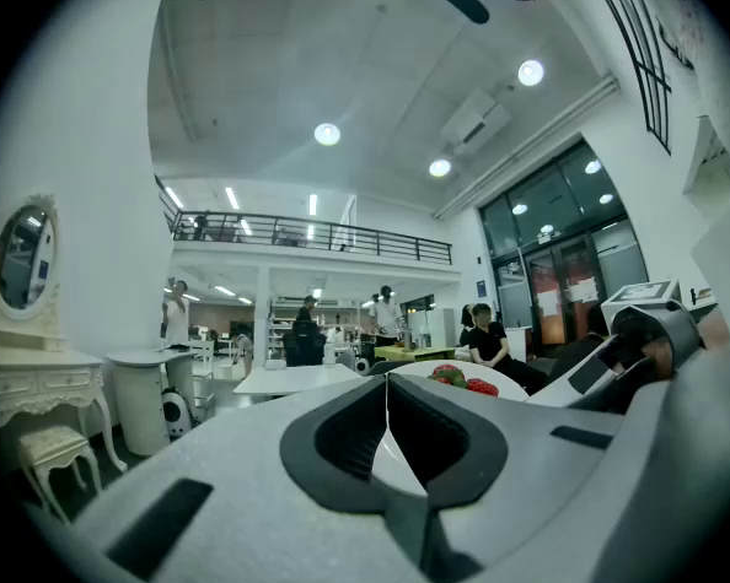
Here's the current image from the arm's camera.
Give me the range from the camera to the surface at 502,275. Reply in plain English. It's 4.47 metres away.
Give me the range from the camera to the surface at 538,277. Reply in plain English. It's 3.40 metres away.
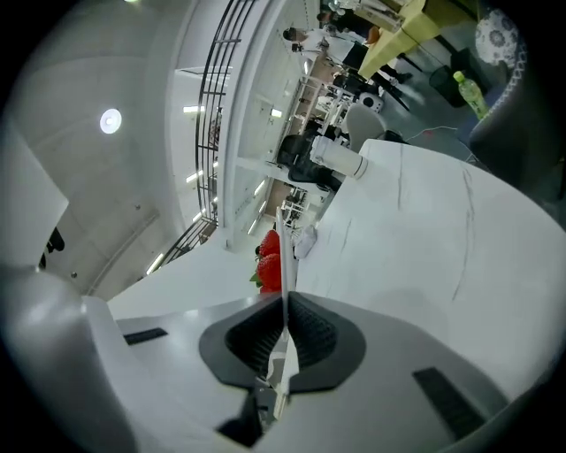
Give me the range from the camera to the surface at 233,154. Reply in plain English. It's 2.80 metres away.
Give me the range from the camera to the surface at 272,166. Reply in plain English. It's 2.85 metres away.
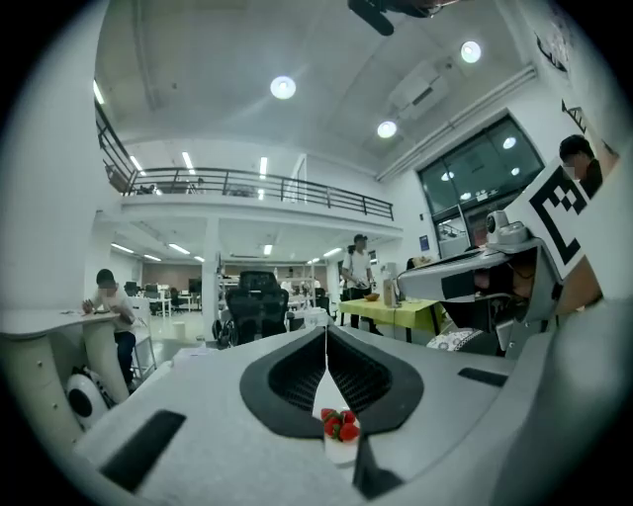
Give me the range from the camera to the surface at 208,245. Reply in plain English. It's 2.45 metres away.
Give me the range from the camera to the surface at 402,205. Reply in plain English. It's 4.88 metres away.
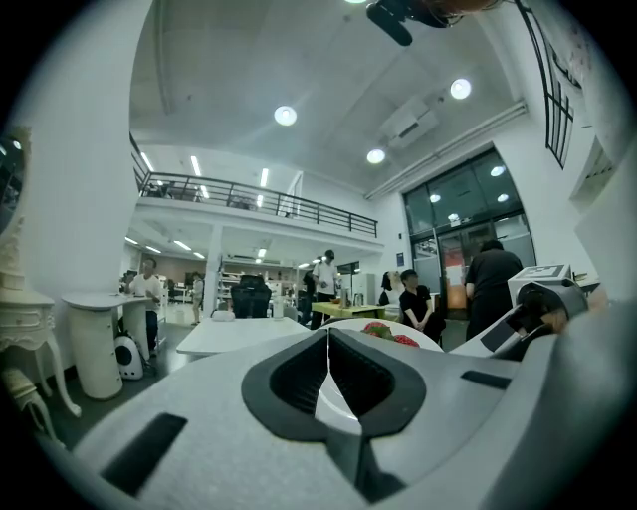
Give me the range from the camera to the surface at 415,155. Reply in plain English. It's 4.25 metres away.
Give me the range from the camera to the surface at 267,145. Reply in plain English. It's 4.14 metres away.
